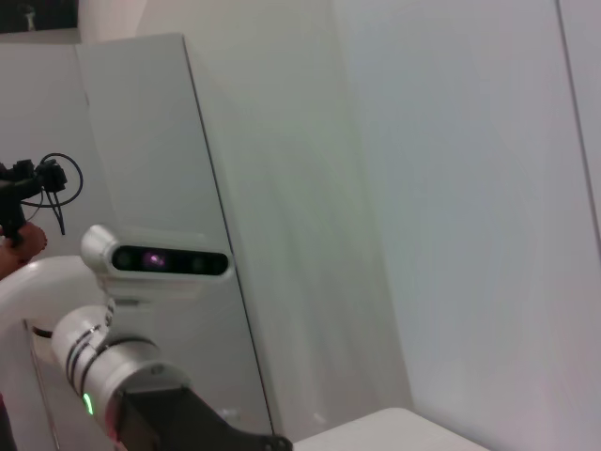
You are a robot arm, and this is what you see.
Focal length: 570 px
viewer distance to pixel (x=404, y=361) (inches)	32.7
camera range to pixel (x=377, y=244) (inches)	42.5
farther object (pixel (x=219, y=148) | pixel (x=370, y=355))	pixel (x=219, y=148)
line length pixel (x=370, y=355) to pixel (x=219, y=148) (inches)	34.3
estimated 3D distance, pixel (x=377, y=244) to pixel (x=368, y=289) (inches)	4.3
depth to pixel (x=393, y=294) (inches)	32.0
